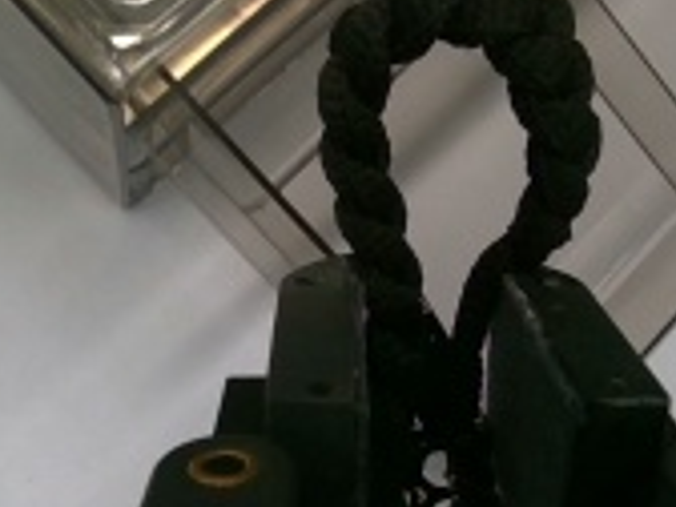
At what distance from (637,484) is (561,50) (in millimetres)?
44

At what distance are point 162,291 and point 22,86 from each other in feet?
0.20

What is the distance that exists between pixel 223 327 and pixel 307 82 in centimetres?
6.9

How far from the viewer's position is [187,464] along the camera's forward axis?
73 mm

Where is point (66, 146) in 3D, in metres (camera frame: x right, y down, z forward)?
(-0.068, -0.026, 0.220)

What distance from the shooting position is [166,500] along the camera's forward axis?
0.07m

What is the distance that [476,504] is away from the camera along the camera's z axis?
0.10 meters

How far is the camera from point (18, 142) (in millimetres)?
222

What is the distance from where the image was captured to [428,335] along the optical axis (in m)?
0.10

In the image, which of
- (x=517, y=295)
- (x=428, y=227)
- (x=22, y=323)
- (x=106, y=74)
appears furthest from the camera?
(x=428, y=227)

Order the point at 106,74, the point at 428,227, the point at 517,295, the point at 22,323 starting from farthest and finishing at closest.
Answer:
1. the point at 428,227
2. the point at 22,323
3. the point at 106,74
4. the point at 517,295

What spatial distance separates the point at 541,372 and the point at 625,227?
0.589 feet

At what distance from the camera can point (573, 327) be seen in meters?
0.09

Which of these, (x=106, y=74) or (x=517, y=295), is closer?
(x=517, y=295)

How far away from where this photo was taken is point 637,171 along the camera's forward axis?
25.5 centimetres

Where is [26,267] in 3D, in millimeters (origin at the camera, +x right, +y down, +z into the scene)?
(-78, 4, 219)

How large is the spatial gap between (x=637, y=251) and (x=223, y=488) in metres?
0.21

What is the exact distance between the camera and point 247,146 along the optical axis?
23.2 cm

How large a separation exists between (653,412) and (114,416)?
16.8cm

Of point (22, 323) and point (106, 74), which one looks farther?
point (22, 323)

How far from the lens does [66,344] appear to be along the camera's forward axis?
0.718 feet

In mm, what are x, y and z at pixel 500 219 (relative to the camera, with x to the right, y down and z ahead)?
(46, -9, 247)

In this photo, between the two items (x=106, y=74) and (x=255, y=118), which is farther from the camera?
(x=255, y=118)
